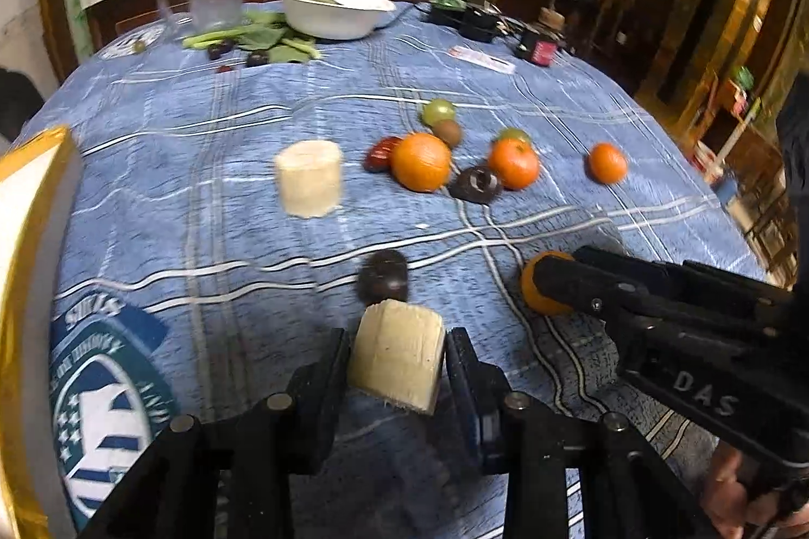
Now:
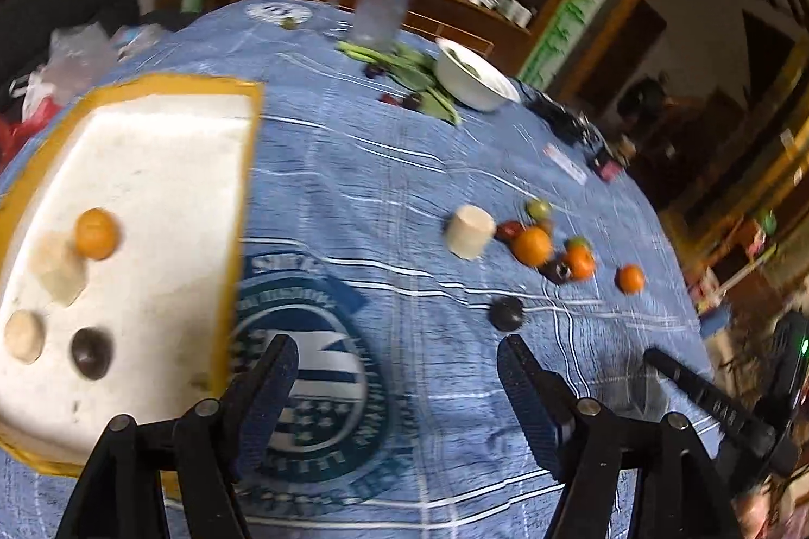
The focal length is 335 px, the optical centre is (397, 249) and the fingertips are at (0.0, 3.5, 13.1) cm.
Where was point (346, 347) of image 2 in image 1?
[129, 401]
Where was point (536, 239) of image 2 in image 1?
[417, 150]
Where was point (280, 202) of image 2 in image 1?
[92, 238]
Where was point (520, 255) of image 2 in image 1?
[407, 181]
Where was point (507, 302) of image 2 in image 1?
[374, 262]
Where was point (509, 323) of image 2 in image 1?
[385, 295]
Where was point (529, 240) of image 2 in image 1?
[404, 154]
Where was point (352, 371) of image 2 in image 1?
[137, 433]
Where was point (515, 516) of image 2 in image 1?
out of view
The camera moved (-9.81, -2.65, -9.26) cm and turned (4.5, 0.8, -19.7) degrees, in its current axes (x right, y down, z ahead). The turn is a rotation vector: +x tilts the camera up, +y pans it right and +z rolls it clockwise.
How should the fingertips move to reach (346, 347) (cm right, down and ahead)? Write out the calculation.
In image 1: (129, 401)
Lens distortion: too large to triangulate
Estimated depth: about 18.0 cm
Right of the camera: about -2.9 cm
Down from the camera: about 5.5 cm
Offset = (right, down, depth) - fingertips = (-2.9, 5.5, 18.0) - (0.0, 3.5, 13.1) = (-2.9, 2.0, 4.9) cm
Between the fingers? no
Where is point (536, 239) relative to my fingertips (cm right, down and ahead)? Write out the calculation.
In image 1: (417, 150)
Lens distortion: too large to triangulate
Estimated depth: about 27.5 cm
Right of the camera: about 12.1 cm
Down from the camera: about -0.9 cm
Offset = (right, down, depth) - fingertips = (12.1, -0.9, 27.5) - (0.0, 3.5, 13.1) = (12.1, -4.4, 14.4) cm
Between the fingers? no
